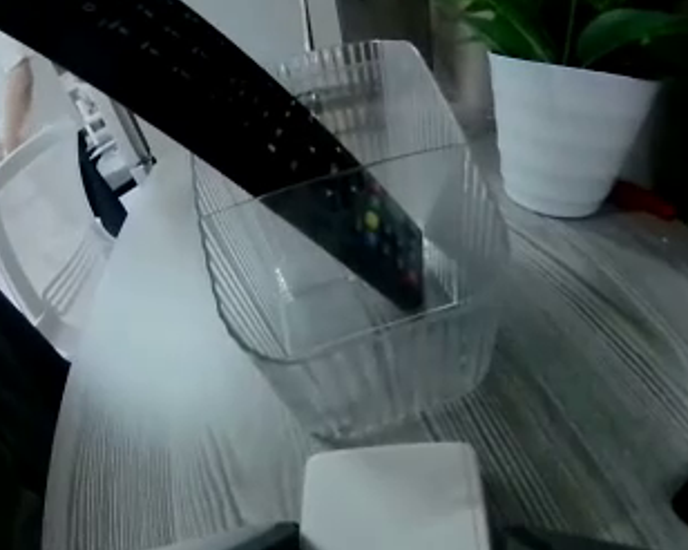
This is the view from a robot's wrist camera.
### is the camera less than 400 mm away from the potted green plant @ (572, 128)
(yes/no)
yes

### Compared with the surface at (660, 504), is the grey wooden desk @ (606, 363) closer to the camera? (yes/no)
no

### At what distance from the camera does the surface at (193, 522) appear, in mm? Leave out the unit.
108

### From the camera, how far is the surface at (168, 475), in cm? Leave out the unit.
12.8

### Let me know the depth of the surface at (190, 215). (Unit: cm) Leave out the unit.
34.1

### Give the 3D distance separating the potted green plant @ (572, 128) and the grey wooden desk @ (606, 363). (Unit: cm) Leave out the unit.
13.2

